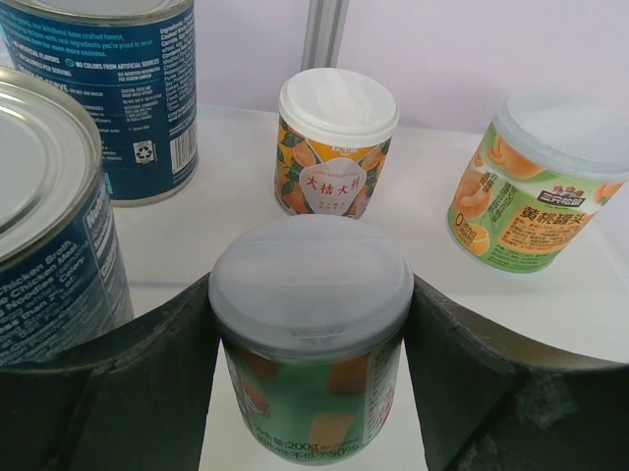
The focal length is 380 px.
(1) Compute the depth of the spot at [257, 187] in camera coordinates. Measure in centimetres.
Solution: Close to 25.5 centimetres.
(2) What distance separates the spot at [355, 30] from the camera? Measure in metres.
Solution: Roughly 0.426 metres from the viewpoint.
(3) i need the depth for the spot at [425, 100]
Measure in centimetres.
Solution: Around 40.7 centimetres.
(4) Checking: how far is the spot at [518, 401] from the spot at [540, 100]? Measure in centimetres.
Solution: I get 19.6 centimetres.
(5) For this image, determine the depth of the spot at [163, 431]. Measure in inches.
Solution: Roughly 3.5 inches.
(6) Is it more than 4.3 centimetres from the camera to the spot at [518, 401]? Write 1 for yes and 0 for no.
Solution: 1
